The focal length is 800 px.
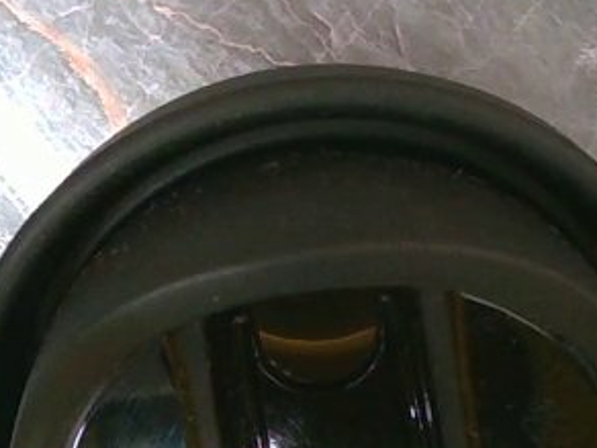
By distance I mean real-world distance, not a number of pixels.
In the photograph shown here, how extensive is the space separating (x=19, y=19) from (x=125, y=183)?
0.096 meters

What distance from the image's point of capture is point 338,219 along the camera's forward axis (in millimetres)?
77

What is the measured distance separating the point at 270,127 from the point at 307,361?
0.026m

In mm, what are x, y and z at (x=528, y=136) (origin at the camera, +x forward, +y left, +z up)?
(88, -26, 10)

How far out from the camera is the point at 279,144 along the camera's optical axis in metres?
0.088

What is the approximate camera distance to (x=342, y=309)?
3.29 inches

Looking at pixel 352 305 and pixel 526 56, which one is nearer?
pixel 352 305

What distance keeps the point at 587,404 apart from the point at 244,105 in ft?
0.159

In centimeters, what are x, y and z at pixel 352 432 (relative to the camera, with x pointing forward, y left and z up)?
(8.9, -0.6, -2.3)

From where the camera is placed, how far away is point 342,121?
0.289 ft

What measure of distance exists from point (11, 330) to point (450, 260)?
52mm

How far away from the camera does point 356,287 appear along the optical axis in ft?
0.244

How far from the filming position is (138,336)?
0.251ft

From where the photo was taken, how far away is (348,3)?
16.8 centimetres

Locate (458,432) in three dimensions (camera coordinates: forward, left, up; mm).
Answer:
(85, -17, -22)

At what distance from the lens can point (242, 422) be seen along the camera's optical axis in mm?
87

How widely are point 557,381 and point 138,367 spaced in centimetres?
4.4

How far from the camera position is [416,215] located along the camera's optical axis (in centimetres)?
7.8

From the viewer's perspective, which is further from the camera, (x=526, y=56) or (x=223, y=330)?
(x=526, y=56)

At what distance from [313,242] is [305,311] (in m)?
0.012
